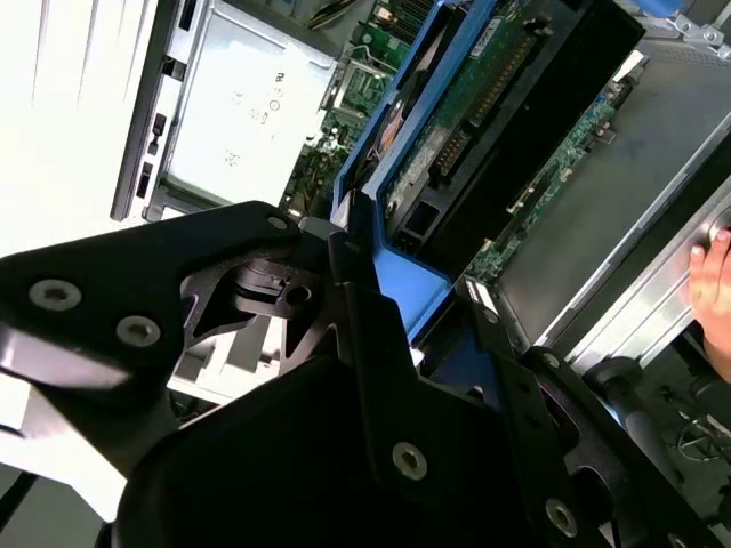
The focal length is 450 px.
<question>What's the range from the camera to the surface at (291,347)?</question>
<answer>roughly 10.9 centimeters</answer>
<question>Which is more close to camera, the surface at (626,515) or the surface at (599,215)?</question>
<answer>the surface at (626,515)</answer>
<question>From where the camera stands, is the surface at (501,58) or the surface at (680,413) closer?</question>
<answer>the surface at (501,58)</answer>
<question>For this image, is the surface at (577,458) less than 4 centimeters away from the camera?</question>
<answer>no</answer>
